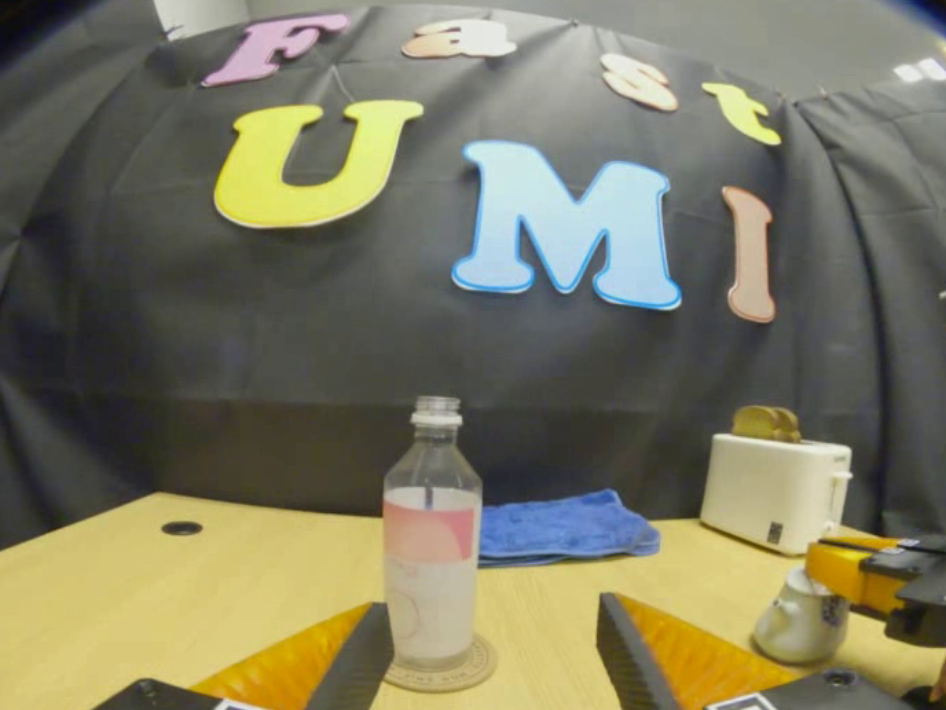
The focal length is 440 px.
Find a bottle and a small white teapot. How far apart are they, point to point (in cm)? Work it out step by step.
Bottle: pixel (431, 480), depth ≈ 25.6 cm
Small white teapot: pixel (803, 625), depth ≈ 21.7 cm
Gap across the image ≈ 28.8 cm
Depth gap = 25.6 - 21.7 = 3.9 cm
Total distance = √(gap across the image² + depth gap²) = √(28.8² + 3.9²) = 29.1 cm
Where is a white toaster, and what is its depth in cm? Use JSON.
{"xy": [778, 480], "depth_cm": 49.4}
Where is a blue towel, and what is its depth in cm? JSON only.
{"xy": [546, 531], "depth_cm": 52.8}
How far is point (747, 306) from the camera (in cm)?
68.5
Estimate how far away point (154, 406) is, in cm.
56.0
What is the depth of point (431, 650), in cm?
25.3
